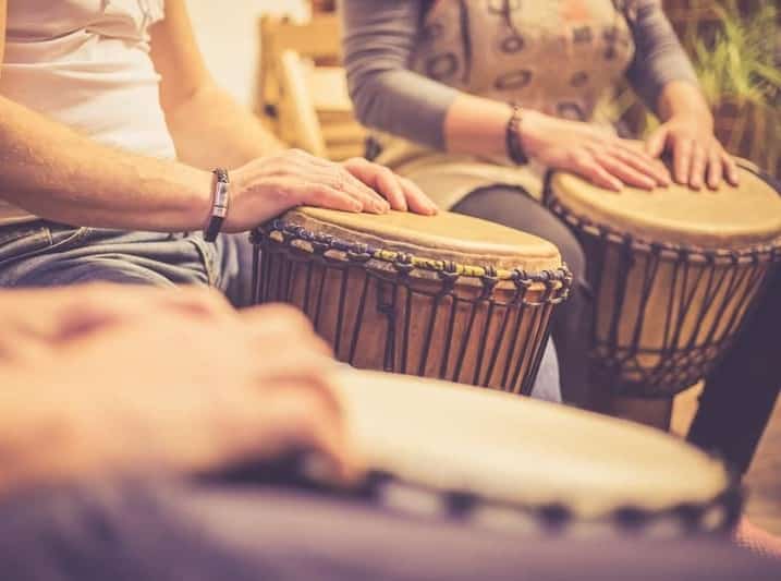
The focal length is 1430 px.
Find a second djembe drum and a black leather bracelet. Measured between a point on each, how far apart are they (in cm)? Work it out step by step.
Second djembe drum: pixel (417, 291), depth ≈ 134.3 cm
Black leather bracelet: pixel (218, 205), depth ≈ 134.7 cm
Difference across the image ≈ 20.4 cm
Depth difference = 134.7 − 134.3 = 0.4 cm
Straight-line distance = √(difference across the image² + depth difference²) = √(20.4² + 0.4²) = 20.4 cm
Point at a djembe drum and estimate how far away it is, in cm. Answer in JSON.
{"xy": [516, 465], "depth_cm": 87.1}
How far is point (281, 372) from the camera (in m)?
0.850
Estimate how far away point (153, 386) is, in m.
0.825
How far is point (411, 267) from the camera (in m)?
1.324
